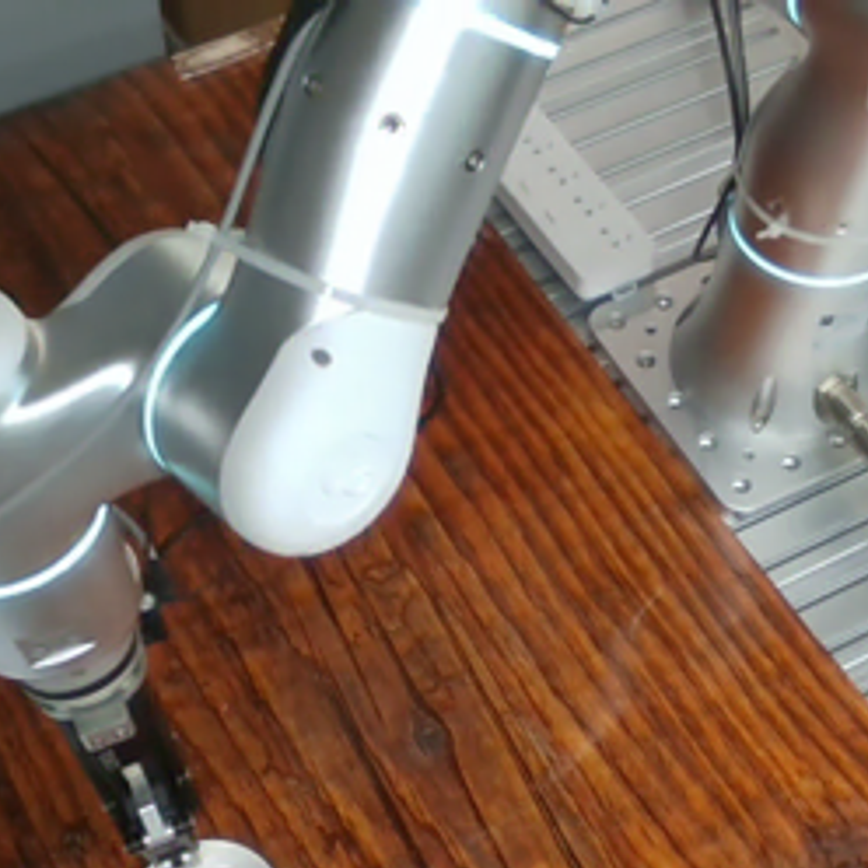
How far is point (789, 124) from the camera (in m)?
1.025
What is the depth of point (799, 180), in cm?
104.3
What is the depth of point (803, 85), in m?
1.002
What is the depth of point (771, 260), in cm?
110.9
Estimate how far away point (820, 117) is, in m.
1.002
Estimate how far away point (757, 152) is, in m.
1.065
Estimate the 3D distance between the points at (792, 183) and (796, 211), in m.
0.021
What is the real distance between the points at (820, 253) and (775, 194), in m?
0.053
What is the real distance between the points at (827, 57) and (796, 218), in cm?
12.3
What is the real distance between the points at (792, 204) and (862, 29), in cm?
14.9
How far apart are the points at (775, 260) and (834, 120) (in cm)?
12.6
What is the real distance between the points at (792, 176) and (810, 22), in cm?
11.0
